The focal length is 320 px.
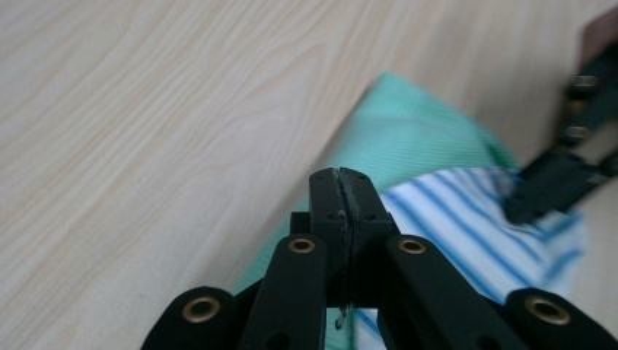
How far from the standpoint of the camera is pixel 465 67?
0.743 feet

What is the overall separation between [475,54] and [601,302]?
0.173m

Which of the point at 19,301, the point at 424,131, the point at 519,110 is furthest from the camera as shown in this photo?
the point at 519,110

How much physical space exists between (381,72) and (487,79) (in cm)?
7.7

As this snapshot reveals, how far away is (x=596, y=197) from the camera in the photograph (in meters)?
0.189

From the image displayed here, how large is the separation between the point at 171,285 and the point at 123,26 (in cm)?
17.9

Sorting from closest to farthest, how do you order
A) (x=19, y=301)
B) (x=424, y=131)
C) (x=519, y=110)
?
1. (x=19, y=301)
2. (x=424, y=131)
3. (x=519, y=110)

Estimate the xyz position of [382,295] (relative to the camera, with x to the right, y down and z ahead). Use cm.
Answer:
(1.8, 2.9, 7.6)

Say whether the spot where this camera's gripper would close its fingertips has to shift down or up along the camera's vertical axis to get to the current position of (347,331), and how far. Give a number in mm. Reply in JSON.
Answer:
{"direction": "down", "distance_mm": 61}

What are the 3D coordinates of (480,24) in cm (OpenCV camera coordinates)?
(13.5, -12.0, 24.9)

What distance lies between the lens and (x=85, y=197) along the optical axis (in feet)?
0.532

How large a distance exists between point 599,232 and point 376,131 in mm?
139

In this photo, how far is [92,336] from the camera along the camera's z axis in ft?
0.448

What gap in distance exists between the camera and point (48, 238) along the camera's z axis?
15.2cm

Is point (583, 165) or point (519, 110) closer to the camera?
point (583, 165)

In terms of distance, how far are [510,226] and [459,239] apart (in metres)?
0.035

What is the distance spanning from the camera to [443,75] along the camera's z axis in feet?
0.727

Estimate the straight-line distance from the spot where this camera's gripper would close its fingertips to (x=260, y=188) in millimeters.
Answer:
69

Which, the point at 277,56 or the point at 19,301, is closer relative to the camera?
the point at 19,301

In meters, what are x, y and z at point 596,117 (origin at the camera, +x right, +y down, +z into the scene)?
(0.123, -0.025, 0.134)

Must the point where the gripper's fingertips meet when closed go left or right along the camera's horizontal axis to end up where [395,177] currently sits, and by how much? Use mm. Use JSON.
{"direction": "right", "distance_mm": 37}

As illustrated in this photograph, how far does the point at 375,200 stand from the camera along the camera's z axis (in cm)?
8.5

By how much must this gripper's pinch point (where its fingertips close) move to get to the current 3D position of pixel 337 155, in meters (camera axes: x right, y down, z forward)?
(0.007, -0.019, 0.069)

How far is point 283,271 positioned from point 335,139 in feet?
0.447

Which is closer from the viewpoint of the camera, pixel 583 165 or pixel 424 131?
pixel 583 165

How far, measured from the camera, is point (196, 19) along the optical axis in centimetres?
22.5

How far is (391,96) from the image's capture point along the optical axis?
20.3 cm
